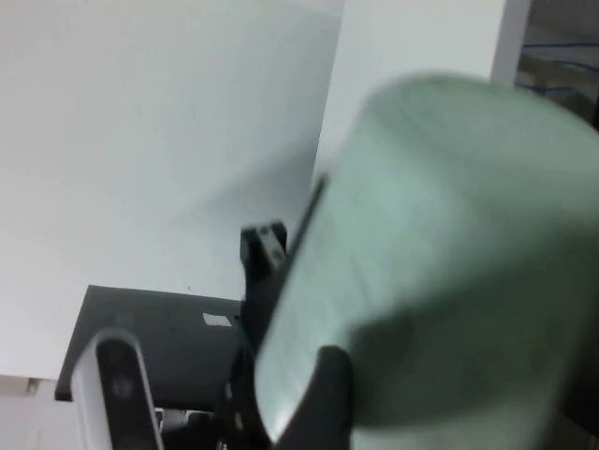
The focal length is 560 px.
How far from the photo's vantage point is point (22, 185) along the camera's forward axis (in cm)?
105.0

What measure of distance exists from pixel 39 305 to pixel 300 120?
61.7 centimetres

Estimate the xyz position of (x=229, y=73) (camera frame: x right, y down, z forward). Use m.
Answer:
(-0.112, -0.287, 1.028)

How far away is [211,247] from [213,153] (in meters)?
0.19

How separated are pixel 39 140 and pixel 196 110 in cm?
28.7

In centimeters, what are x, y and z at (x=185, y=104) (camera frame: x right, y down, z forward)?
(-19.5, -23.4, 104.1)

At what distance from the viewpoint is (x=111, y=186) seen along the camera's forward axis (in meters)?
1.07

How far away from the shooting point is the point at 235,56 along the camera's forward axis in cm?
102.0

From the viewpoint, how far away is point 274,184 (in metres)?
1.10

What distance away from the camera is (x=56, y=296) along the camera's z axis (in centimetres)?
110.7

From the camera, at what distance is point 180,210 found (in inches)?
43.22

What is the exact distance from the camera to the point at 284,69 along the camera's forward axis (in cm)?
103.7

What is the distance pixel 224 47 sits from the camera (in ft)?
3.33

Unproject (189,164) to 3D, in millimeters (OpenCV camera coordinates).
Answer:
(-194, -127, 1074)

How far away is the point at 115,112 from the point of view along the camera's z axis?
1.04m

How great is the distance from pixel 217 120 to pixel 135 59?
17.7cm

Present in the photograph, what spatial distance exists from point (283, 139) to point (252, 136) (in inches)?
2.32

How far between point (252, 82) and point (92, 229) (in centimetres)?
41.4
